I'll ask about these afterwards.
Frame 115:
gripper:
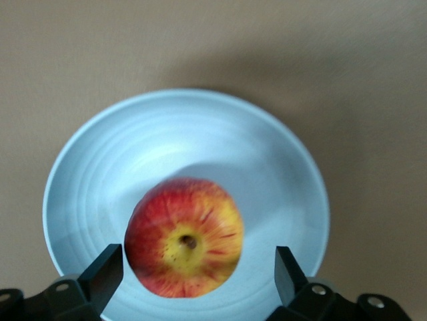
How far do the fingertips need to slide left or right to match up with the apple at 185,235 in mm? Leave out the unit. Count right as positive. -6
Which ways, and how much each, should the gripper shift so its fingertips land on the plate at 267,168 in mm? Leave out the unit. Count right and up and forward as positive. [47, 57, 26]
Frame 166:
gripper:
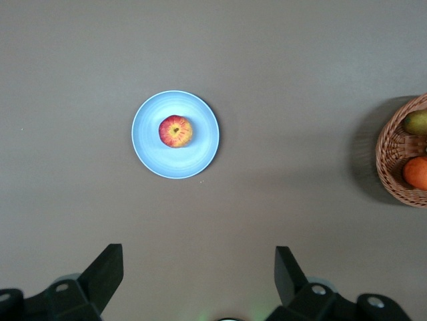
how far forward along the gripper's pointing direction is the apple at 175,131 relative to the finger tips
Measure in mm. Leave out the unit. 393
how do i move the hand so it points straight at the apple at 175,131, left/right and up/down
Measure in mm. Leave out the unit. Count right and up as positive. [-75, 94]
